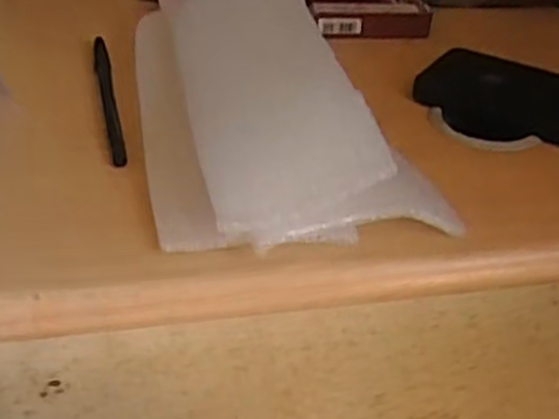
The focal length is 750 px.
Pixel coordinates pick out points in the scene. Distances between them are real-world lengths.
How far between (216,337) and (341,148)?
11.6 cm

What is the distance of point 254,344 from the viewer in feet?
1.20

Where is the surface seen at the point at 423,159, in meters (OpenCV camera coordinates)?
(0.077, -0.027, 0.395)

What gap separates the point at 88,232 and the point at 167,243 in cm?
3.9

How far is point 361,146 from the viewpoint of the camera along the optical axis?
29.8 cm

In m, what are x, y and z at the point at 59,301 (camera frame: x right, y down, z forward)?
(-0.086, 0.036, 0.304)

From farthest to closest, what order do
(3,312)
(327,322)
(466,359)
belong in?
(466,359) > (327,322) > (3,312)

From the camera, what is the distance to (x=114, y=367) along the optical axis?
0.36 meters

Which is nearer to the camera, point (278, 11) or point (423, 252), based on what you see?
point (423, 252)

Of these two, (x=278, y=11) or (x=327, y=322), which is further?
(x=278, y=11)

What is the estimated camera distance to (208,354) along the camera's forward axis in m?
0.36

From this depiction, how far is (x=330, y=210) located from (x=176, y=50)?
198mm

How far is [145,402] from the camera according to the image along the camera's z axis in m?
0.38

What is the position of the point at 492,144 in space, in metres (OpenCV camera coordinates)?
(0.119, -0.036, 0.411)

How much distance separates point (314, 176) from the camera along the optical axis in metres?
0.30

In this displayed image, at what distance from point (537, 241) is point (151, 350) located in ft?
0.62

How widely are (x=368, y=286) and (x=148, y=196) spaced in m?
0.11

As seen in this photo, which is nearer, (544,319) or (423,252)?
(423,252)

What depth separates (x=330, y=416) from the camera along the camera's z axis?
0.42m

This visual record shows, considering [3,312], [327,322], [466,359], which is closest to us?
[3,312]

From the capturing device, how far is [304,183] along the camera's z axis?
296 millimetres

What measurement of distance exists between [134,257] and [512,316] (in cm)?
20.2

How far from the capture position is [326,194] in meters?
0.29
